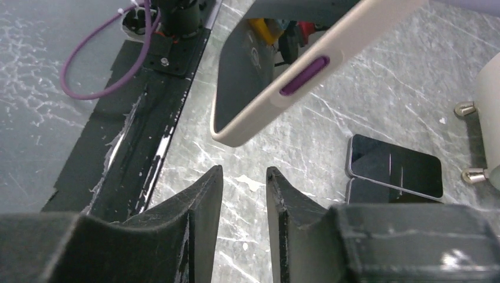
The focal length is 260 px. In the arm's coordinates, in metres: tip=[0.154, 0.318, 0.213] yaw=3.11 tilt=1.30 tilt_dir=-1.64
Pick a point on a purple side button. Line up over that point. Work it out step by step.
Purple side button: pixel (320, 63)
Going straight down, the gripper lands at: (244, 172)
Gap right in the image ≈ 0.014 m
Gap up in the image ≈ 0.006 m
Image right, in the arm's axes = (cos(yaw), sin(yaw)) = (cos(3.11), sin(3.11)) = (-1.000, 0.032)
Image up, in the arm's axes = (-sin(yaw), cos(yaw)) = (-0.032, -1.000)
Move = gap right × image right + gap up × image up = 0.014 × (-1.000, 0.032) + 0.006 × (-0.032, -1.000) = (-0.014, -0.006) m
Target = tip + move = (0.154, 0.318) + (-0.014, -0.006) = (0.140, 0.312) m
Length of the move = √((-0.014)² + (-0.006)²) = 0.015 m
Lined up before the move (within 0.02 m)? 0.015 < 0.02, so yes
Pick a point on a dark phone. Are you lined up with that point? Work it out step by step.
Dark phone: pixel (367, 191)
Going straight down, the gripper lands at: (244, 172)
Gap right in the image ≈ 0.193 m
Gap up in the image ≈ 0.039 m (as if seen from straight overhead; perspective puts the point's pixel below the landing spot)
Image right, in the arm's axes = (cos(yaw), sin(yaw)) = (cos(3.11), sin(3.11)) = (-1.000, 0.032)
Image up, in the arm's axes = (-sin(yaw), cos(yaw)) = (-0.032, -1.000)
Move = gap right × image right + gap up × image up = 0.193 × (-1.000, 0.032) + 0.039 × (-0.032, -1.000) = (-0.194, -0.033) m
Target = tip + move = (0.154, 0.318) + (-0.194, -0.033) = (-0.040, 0.285) m
Length of the move = √((-0.194)² + (-0.033)²) = 0.197 m
Lined up (within 0.02 m)? 0.197 ≥ 0.02, so no
